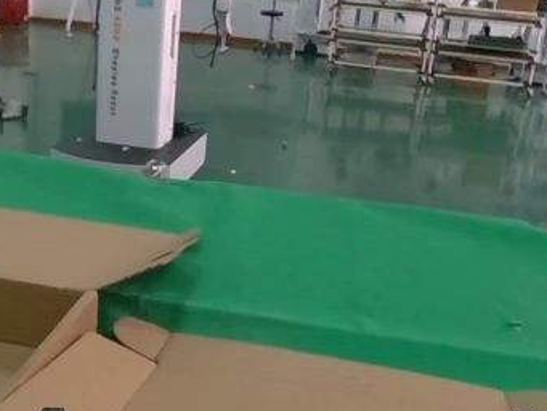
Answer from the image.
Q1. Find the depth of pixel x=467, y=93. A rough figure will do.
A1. approximately 574 cm

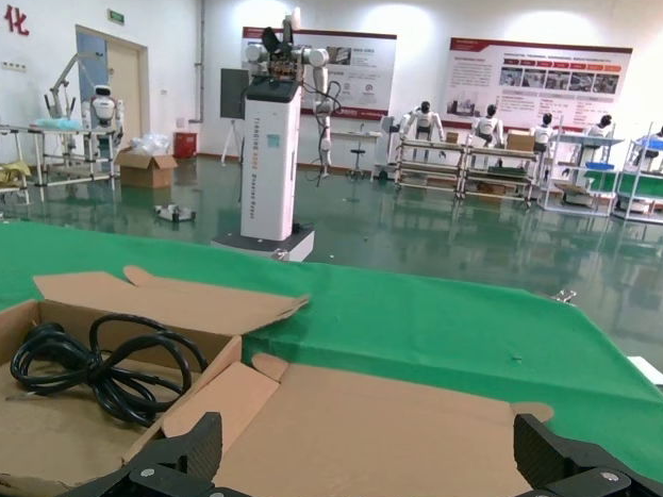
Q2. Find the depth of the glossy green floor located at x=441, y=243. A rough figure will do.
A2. approximately 391 cm

